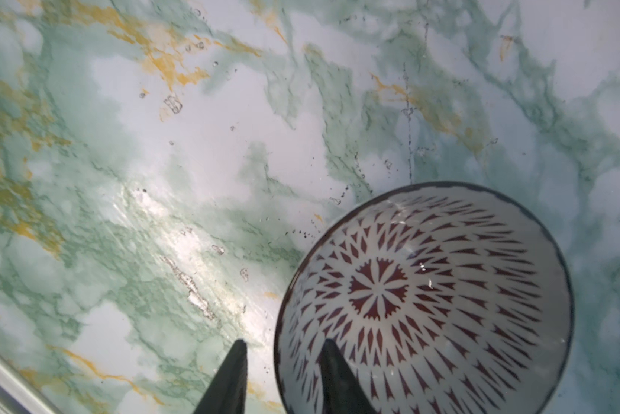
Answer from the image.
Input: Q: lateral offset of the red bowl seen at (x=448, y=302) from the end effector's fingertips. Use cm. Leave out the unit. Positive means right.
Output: 8.8
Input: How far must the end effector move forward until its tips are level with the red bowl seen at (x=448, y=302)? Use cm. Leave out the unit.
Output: 3.5
